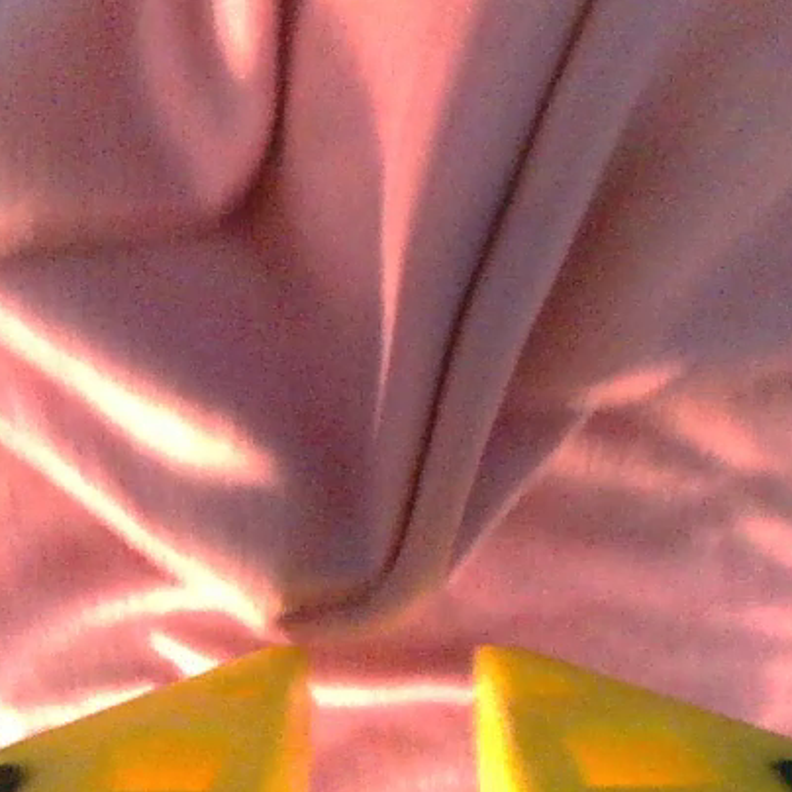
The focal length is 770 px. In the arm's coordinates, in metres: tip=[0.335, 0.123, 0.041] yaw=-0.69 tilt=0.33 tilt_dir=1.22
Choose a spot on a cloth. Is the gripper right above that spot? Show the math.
Cloth: at (406, 357)
Where the gripper would land: (412, 592)
Gap right in the image ≈ 0.003 m
Gap up in the image ≈ 0.040 m
Image right, in the arm's axes = (cos(yaw), sin(yaw)) = (cos(-0.69), sin(-0.69)) = (0.771, -0.637)
Image up, in the arm's axes = (-sin(yaw), cos(yaw)) = (0.637, 0.771)
Move = gap right × image right + gap up × image up = 0.003 × (0.771, -0.637) + 0.040 × (0.637, 0.771) = (0.028, 0.029) m
New position = tip + move = (0.335, 0.123) + (0.028, 0.029) = (0.363, 0.152) m
Length of the move = √(0.028² + 0.029²) = 0.040 m
Lined up (within 0.02 m)? 0.040 ≥ 0.02, so no
